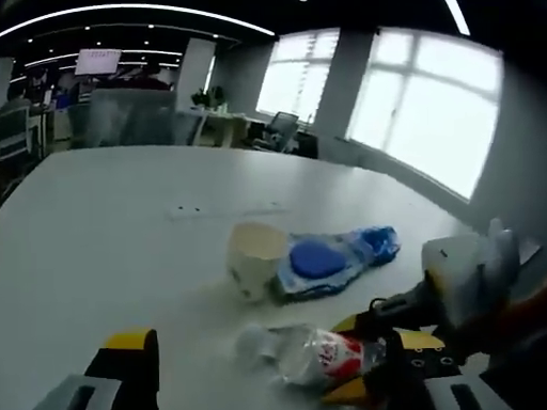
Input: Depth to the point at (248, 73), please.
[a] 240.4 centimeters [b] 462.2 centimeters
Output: [b]
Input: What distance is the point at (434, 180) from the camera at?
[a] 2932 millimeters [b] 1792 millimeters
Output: [b]
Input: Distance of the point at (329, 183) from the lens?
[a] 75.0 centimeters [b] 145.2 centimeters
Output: [a]
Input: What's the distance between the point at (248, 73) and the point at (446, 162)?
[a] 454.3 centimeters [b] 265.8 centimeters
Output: [a]
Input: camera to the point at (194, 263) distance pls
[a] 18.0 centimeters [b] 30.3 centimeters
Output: [b]
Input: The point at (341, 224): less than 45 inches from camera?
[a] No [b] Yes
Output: [b]
